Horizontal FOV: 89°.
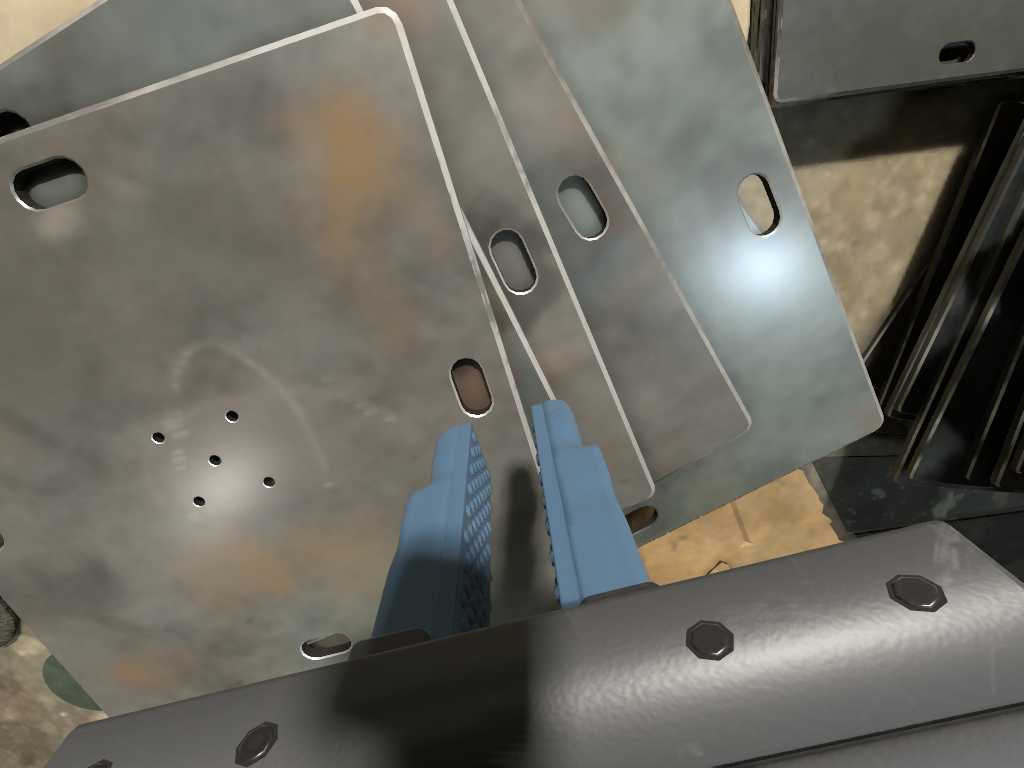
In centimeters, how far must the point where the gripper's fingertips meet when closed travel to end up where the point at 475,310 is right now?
6.0

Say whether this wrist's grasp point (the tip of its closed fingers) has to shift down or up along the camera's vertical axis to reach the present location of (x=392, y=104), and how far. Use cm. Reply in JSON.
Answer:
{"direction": "up", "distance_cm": 10.5}

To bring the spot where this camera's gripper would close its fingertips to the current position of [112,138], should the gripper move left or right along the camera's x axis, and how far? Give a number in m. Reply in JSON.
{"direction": "left", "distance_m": 0.126}

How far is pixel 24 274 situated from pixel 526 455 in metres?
0.190

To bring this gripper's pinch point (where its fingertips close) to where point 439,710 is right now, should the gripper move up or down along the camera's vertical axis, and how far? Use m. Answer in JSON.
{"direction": "down", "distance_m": 0.017}

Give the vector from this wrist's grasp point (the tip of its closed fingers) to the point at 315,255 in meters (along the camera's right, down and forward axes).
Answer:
(-0.068, -0.062, 0.030)

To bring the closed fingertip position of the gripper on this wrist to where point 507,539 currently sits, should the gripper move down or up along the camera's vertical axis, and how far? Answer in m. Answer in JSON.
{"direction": "down", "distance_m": 0.052}

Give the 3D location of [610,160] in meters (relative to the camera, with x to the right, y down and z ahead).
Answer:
(0.037, -0.083, 0.195)

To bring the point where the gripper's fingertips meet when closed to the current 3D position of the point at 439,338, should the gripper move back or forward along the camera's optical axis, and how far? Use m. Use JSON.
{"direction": "forward", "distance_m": 0.043}

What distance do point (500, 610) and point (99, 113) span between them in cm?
24.2

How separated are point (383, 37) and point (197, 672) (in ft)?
0.945

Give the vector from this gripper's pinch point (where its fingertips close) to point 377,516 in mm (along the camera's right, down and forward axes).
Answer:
(-57, 40, 73)

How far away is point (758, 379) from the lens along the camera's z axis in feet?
0.762

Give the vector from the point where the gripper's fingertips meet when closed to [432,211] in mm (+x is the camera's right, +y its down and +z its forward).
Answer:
(-26, -75, 26)

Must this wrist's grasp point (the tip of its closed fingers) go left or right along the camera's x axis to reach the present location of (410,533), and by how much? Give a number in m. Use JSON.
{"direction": "left", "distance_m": 0.020}

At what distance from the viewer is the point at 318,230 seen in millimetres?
178

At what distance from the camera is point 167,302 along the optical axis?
18.6 centimetres

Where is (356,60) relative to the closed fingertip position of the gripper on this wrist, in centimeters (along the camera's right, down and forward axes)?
(-4.7, -11.6, 0.8)

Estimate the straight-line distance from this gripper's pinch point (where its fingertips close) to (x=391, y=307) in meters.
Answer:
0.073

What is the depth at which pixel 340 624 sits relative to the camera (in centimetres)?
24.7
